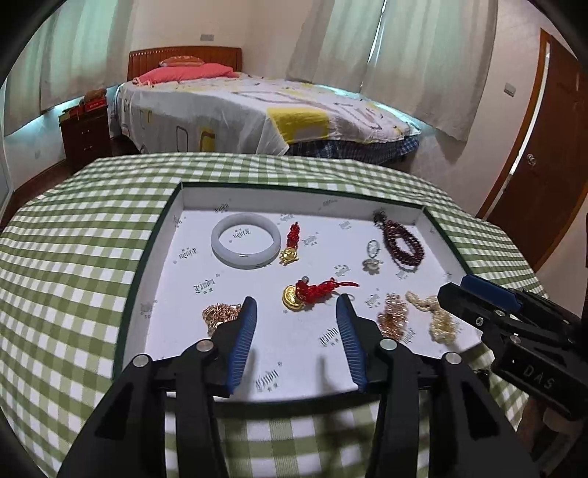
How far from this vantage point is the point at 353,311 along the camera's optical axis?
0.339 feet

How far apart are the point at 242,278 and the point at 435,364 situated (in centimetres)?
16.2

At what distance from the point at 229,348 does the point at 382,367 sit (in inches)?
2.29

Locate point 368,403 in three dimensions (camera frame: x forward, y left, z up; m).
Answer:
(0.129, -0.053, -0.116)

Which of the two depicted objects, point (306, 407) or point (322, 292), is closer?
point (306, 407)

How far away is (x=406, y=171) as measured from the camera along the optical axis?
159.4 centimetres

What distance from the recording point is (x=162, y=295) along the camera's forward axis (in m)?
0.160

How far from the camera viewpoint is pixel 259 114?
0.434 m

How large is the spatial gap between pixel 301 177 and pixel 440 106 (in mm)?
1545

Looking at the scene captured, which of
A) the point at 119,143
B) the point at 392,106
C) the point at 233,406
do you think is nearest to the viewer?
the point at 233,406

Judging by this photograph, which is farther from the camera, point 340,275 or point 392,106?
point 392,106

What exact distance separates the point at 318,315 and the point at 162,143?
985 millimetres

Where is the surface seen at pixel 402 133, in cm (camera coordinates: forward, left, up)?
(114.8, -65.2, 68.6)

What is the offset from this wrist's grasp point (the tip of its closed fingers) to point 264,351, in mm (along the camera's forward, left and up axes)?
(18, 23, -42)

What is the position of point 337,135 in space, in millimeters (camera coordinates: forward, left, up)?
(629, -125, 339)

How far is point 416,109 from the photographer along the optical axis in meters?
1.211

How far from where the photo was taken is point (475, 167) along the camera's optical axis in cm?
119.8

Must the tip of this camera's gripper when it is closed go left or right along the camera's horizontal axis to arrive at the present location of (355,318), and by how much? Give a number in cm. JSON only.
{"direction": "right", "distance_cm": 2.7}

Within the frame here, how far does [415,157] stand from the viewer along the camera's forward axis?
1.485m

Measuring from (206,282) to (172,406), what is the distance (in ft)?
0.351

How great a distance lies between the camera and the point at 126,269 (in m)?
0.168

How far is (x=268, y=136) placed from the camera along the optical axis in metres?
0.449

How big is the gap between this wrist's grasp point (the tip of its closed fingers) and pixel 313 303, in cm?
6.0

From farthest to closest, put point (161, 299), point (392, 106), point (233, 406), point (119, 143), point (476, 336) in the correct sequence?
1. point (119, 143)
2. point (392, 106)
3. point (476, 336)
4. point (161, 299)
5. point (233, 406)

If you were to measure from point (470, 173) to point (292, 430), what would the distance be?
185.1 cm

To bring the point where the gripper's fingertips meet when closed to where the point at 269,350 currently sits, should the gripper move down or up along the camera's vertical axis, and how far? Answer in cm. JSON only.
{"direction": "down", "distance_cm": 4.1}

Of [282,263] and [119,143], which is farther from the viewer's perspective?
[119,143]
